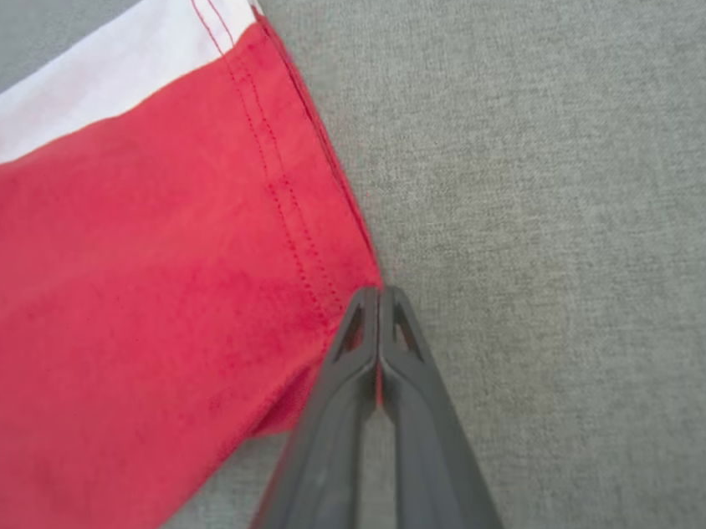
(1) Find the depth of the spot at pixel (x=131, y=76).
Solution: 0.144 m
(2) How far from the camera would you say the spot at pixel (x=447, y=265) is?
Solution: 0.105 m
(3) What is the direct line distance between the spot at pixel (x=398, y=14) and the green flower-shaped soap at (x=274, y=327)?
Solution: The camera can't see the green flower-shaped soap from here.
